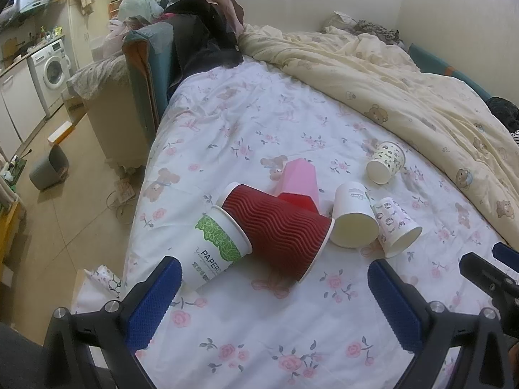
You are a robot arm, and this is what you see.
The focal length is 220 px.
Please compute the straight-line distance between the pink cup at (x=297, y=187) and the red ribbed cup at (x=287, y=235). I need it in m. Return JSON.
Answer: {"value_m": 0.084}
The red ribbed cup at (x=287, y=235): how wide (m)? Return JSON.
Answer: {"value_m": 0.070}
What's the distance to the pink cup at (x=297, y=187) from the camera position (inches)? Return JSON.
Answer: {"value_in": 11.3}
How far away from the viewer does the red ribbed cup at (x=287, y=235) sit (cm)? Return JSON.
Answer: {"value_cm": 22.4}
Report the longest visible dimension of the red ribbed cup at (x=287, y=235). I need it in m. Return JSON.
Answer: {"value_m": 0.102}
